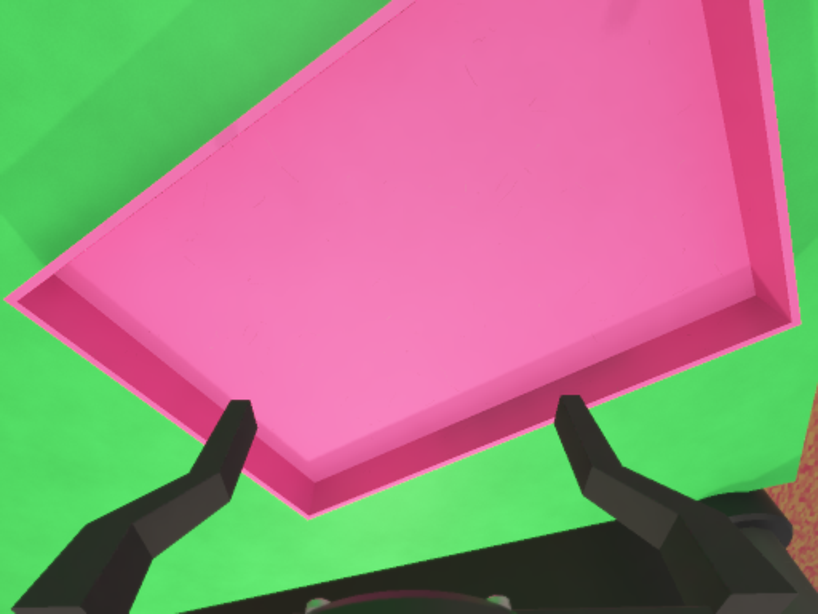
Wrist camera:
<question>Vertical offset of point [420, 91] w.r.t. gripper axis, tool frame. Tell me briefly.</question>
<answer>Just 3.8 inches up.</answer>
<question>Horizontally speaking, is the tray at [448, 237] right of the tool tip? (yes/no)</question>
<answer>Yes</answer>
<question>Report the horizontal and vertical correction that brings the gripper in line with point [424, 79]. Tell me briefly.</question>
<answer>I'd say 0.3 inches to the right and 3.9 inches up.</answer>
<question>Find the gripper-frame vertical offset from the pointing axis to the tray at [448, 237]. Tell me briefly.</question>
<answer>You need 1.4 inches up.</answer>
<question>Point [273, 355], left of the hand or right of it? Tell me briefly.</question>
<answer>Point [273, 355]? left.</answer>
